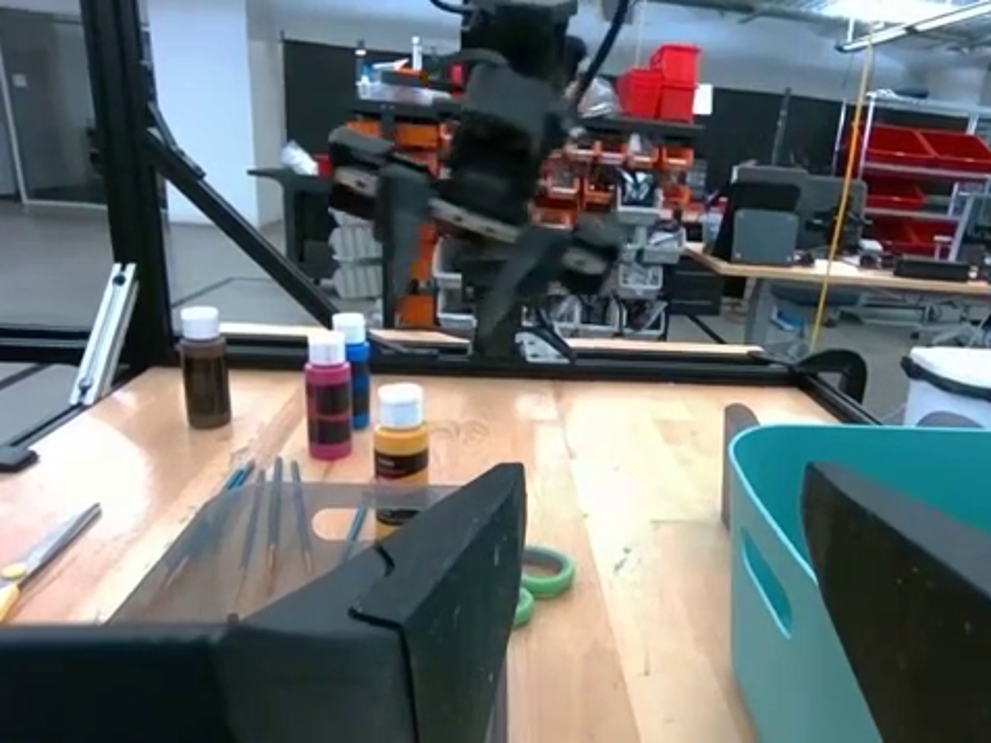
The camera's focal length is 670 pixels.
Query: Find the left/right offset of the white cap at [397, 397] relative to the tips of the gripper. Give it in cm. Use signs: + is left.
Result: 13.9
Query: Depth of the white cap at [397, 397] from the viewer? Give it in cm.
Result: 42.6
